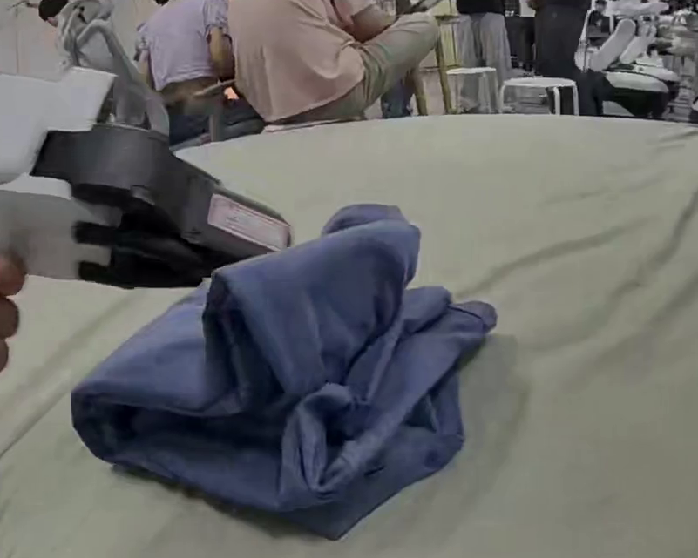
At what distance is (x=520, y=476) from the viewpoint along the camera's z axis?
0.20m

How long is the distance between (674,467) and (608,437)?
3.7 centimetres

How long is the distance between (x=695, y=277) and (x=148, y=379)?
1.270 feet

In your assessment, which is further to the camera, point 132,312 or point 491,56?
point 491,56

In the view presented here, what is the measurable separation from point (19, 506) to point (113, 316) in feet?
0.74

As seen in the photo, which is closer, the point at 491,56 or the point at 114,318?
the point at 114,318

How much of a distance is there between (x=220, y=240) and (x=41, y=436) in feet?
0.71

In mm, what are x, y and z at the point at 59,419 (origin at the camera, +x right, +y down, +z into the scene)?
(-221, 91, 327)

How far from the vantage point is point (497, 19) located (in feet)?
10.73

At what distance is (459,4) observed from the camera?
3337 millimetres

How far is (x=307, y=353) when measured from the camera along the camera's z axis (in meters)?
0.21

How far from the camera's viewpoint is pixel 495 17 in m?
3.27

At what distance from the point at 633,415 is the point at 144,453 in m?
0.27

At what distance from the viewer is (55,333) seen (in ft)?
1.52

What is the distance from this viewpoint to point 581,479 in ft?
0.63

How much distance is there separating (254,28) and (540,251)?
1.41m

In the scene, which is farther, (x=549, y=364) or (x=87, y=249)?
(x=549, y=364)

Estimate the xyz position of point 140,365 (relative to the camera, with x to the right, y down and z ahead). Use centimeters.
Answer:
(-10.8, 3.9, 24.1)

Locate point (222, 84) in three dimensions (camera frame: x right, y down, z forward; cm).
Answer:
(-49.7, -76.2, 183.2)

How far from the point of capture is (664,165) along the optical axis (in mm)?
606

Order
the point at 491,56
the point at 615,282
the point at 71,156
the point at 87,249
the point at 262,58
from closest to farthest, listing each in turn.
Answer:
the point at 71,156
the point at 87,249
the point at 615,282
the point at 262,58
the point at 491,56

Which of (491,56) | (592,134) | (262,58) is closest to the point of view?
(592,134)

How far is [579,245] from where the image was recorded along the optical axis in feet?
1.32
